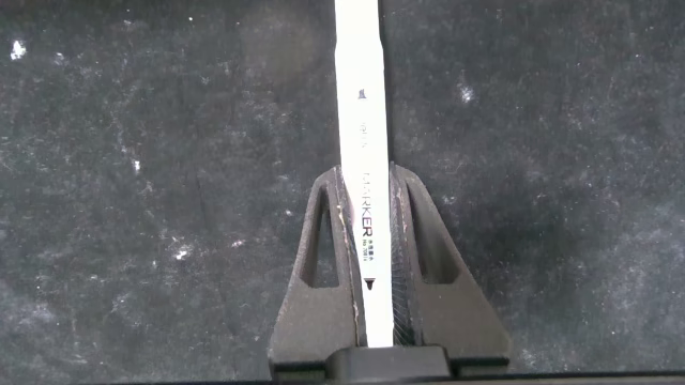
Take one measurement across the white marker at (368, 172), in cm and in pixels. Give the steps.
Real size: about 1.5 cm
Edges: (342, 174), (388, 172)
Size in the image = sqrt((388 - 342)^2 + (174 - 172)^2) = 46 px
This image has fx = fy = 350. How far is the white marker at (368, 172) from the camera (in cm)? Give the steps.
Distance = focal length * real size / size in the image = 350 * 1.5 / 46 = 11.4 cm
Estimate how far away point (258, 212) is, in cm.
12.6
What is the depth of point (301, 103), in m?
0.122
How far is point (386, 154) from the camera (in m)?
0.114
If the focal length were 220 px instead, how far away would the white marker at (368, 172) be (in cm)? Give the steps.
Distance = focal length * real size / size in the image = 220 * 1.5 / 46 = 7.2 cm
